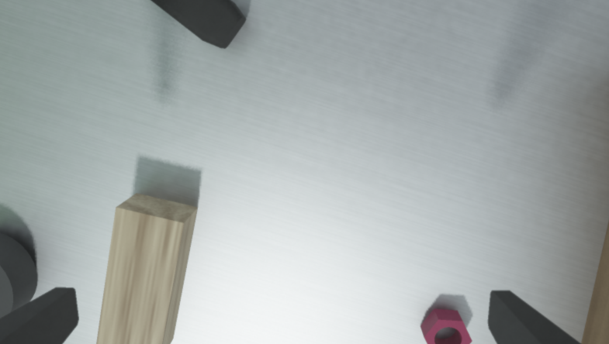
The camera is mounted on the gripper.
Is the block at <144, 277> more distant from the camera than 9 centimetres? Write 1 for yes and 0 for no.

1

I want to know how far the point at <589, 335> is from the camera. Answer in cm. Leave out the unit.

18.4

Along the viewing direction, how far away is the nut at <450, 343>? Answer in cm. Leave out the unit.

18.9

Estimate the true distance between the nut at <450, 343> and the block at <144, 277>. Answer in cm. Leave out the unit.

11.9

